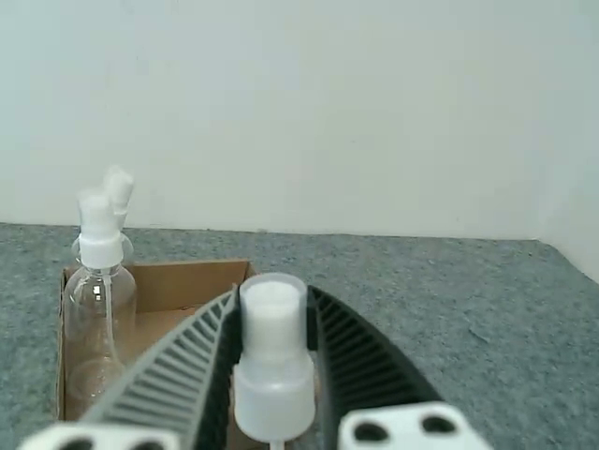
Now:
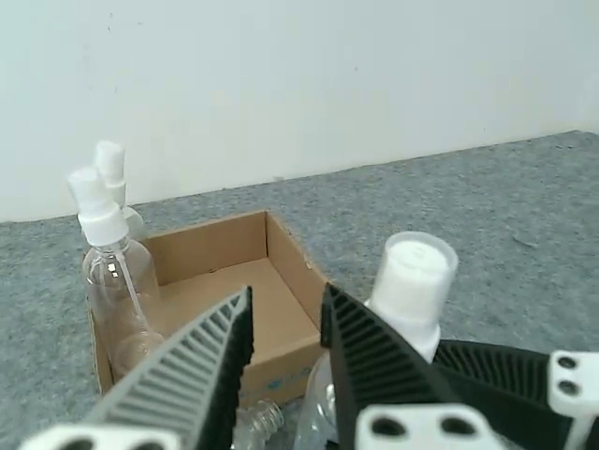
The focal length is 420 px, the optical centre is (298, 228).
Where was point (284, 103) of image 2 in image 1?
[282, 163]
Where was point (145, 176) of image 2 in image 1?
[135, 202]
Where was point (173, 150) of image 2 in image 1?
[169, 184]
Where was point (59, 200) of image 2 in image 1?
[43, 208]
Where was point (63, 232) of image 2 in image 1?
[40, 240]
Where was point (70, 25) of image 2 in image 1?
[102, 53]
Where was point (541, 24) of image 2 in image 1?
[520, 143]
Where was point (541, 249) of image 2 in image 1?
[493, 346]
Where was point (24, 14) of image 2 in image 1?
[62, 33]
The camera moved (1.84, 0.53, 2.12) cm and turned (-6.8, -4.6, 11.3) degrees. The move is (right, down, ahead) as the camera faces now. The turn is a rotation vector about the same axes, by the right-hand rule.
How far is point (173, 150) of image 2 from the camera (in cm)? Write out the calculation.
Same point in image 1: (169, 184)
Lens distortion: small
Corrected for the turn = (169, 184) rotated by (6.8, 4.6, -11.3) degrees = (192, 158)
Parallax in x = 192 - 173 = 19 px
Pixels from centre = 192 - 298 = -106 px
Depth = (focal length × move right - pixels from centre × move ahead) / parallax = (420 × 1.84 - (-106) × 2.12) / 19 = (772.8 - (-224.72)) / 19 = 997.52 / 19 = 52.5 cm
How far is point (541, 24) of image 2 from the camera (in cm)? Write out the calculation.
Same point in image 1: (520, 143)
Lens distortion: small
Corrected for the turn = (520, 143) rotated by (6.8, 4.6, -11.3) degrees = (547, 35)
Parallax in y = 35 - 24 = 11 px
Pixels from centre = 35 - 228 = -193 px
Depth = (focal length × move down - pixels from centre × move ahead) / parallax = (420 × 0.53 - (-193) × 2.12) / 11 = (222.6 - (-409.16)) / 11 = 631.76 / 11 = 57.4 cm
